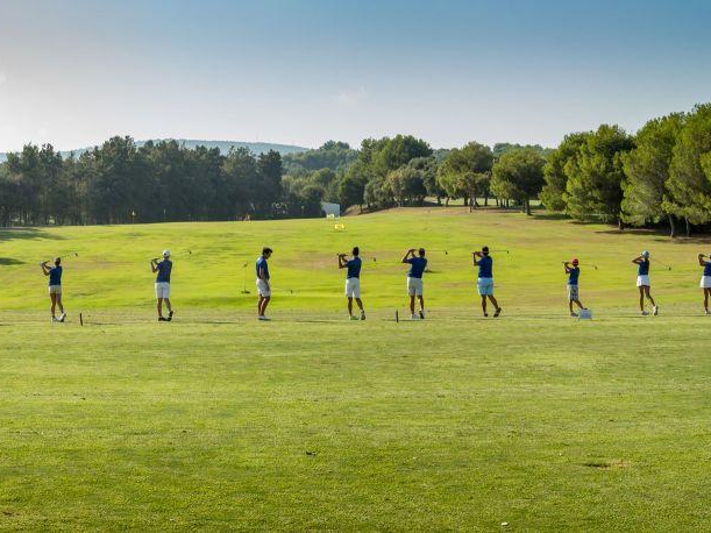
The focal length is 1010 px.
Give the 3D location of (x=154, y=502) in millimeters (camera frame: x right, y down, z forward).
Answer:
(-2340, 2740, 11683)

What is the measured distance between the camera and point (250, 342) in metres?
28.6

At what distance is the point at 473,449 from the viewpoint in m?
14.5

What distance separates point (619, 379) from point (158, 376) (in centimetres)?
987

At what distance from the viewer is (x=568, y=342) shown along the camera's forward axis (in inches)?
1129

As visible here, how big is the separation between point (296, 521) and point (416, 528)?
4.29 ft

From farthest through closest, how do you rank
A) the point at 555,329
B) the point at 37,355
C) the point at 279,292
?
the point at 279,292
the point at 555,329
the point at 37,355

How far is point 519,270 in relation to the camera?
8013cm

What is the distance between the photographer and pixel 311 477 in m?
12.9

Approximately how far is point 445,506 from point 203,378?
35.8 feet

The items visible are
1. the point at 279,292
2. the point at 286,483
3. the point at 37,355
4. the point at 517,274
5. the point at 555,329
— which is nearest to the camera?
the point at 286,483

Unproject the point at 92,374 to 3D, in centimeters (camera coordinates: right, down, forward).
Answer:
(-582, 238, 2220)

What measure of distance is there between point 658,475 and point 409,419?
4.83 m

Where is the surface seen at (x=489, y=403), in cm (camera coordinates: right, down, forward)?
(244, 250, 1857)

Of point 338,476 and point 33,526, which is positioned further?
point 338,476

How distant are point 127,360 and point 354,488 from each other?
1343 centimetres

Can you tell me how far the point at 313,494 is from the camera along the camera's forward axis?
12123 mm

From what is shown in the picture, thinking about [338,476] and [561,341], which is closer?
[338,476]

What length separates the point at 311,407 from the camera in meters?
17.9

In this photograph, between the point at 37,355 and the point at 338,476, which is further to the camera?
the point at 37,355

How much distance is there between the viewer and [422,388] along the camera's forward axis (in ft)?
67.1

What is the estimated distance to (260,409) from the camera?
1781 cm

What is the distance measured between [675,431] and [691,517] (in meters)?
4.69
